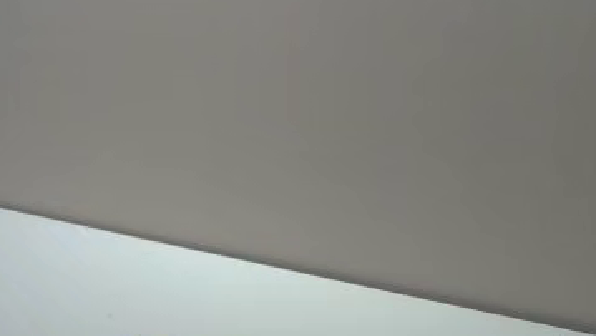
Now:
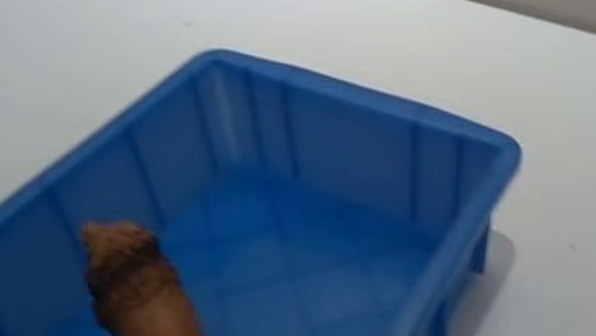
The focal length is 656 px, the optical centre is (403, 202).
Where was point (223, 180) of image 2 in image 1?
out of view
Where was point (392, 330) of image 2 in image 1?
out of view
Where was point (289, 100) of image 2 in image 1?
out of view
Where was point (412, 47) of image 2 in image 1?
[299, 324]
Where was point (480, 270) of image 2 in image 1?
out of view
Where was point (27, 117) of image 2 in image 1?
out of view
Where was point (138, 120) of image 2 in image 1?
out of view
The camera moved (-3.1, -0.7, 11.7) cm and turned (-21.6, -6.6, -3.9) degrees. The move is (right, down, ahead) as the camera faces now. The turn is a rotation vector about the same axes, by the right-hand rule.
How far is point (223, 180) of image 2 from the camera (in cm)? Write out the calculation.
In image 1: out of view, so can't triangulate
Estimated depth ~ 36.8 cm
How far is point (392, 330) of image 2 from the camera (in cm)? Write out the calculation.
In image 1: out of view, so can't triangulate
Estimated depth ~ 22.3 cm
